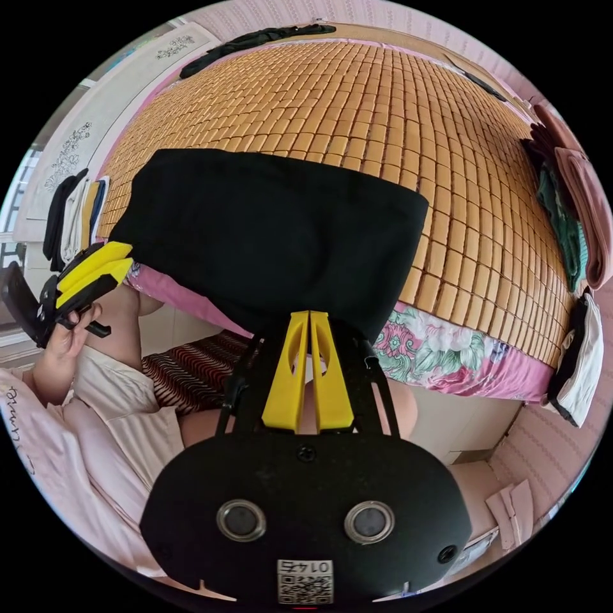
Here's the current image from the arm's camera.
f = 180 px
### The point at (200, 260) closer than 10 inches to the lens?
yes

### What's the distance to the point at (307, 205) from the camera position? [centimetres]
17.1 centimetres

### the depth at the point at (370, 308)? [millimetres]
167 millimetres

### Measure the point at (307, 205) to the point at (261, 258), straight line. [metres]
0.076 metres

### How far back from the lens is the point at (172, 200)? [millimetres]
197 millimetres

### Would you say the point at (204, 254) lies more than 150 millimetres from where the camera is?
yes

